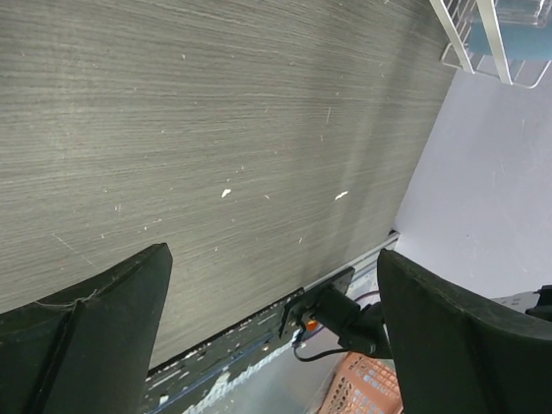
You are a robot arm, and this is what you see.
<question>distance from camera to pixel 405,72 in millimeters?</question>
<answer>524 millimetres.</answer>
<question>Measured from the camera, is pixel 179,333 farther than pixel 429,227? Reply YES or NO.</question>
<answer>NO.</answer>
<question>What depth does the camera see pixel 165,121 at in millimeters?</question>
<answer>269 millimetres.</answer>
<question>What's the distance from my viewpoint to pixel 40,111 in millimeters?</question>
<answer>207 millimetres.</answer>
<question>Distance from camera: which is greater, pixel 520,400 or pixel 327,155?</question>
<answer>Pixel 327,155.</answer>
